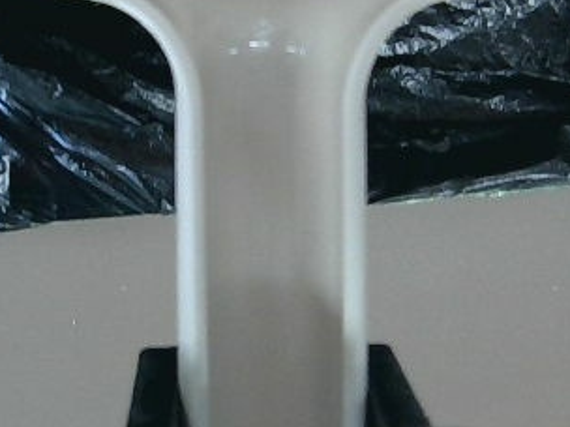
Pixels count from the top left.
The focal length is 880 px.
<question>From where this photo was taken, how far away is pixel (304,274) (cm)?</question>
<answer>Close to 14.2 cm.</answer>
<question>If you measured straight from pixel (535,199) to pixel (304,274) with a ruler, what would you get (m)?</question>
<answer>Around 0.317 m, point to point.</answer>
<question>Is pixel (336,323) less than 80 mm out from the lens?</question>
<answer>nope</answer>
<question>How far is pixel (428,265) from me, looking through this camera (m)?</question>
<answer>Maybe 0.443 m.</answer>
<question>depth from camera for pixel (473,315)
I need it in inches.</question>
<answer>Somewhere near 17.9 in.</answer>
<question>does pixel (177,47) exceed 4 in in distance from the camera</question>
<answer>yep</answer>
